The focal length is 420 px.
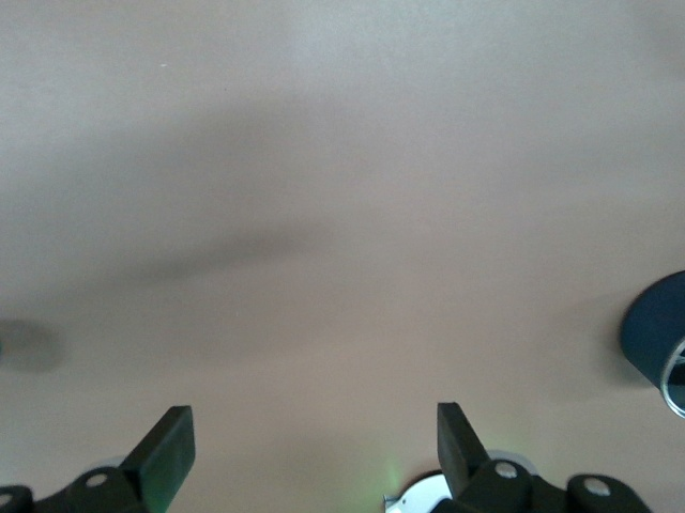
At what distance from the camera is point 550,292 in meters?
0.509

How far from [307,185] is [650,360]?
0.457 m

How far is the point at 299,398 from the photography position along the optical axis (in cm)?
55.9

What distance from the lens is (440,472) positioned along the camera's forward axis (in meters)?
0.636

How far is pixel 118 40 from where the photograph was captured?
371mm

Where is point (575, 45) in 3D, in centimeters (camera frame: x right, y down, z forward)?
(21.9, -20.3, 39.1)

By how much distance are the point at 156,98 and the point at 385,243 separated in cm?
27.5

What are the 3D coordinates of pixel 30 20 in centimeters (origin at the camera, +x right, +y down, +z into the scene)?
(-27.6, -20.9, 36.2)

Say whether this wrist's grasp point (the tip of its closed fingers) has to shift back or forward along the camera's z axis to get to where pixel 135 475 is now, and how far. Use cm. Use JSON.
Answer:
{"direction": "back", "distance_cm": 5.2}

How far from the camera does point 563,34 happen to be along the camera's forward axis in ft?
1.270

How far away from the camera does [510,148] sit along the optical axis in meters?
0.431

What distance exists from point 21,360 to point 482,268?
0.577 meters

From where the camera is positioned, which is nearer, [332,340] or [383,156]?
[383,156]

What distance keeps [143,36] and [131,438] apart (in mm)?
510

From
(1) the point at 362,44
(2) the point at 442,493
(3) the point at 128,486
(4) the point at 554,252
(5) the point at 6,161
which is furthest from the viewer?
(2) the point at 442,493

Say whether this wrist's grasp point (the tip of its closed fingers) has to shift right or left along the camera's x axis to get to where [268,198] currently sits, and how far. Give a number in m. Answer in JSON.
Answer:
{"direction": "left", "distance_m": 0.071}

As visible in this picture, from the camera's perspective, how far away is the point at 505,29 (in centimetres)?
38.3

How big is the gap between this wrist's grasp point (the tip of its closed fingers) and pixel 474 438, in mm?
65

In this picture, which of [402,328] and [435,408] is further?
[435,408]

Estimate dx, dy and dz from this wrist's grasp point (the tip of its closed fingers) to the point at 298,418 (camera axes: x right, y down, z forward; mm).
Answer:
(-55, 164, 411)

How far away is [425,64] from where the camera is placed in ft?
1.288

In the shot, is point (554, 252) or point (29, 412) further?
point (29, 412)

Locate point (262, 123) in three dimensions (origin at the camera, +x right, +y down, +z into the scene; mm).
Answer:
(-81, -133, 408)

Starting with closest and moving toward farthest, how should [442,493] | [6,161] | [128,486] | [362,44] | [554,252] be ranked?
[128,486] < [362,44] < [6,161] < [554,252] < [442,493]

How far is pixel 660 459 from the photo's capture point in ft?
2.161

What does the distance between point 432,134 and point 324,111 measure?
0.112m

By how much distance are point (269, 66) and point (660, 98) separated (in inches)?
15.42
